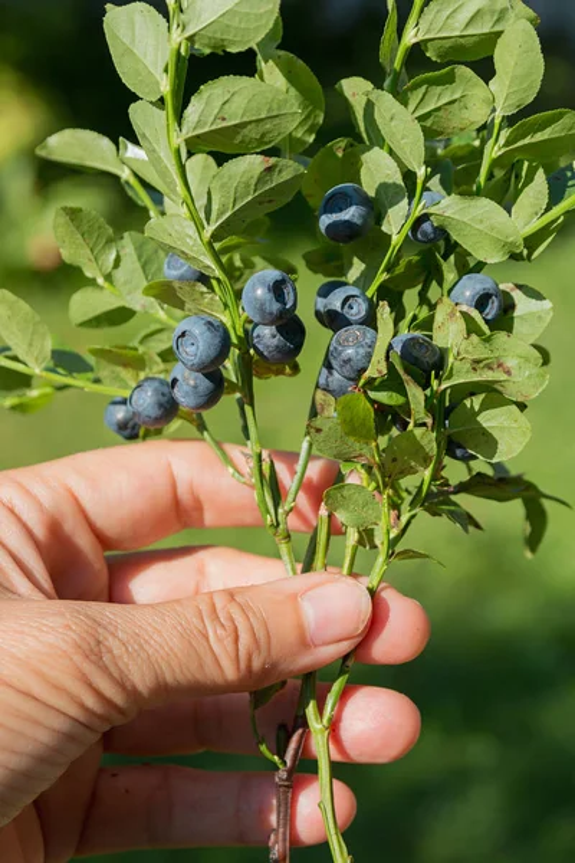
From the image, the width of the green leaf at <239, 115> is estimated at 0.011 m.
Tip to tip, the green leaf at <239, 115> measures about 0.017 m.
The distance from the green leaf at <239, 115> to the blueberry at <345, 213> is 0.022 m.
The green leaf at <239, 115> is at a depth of 0.220 m.
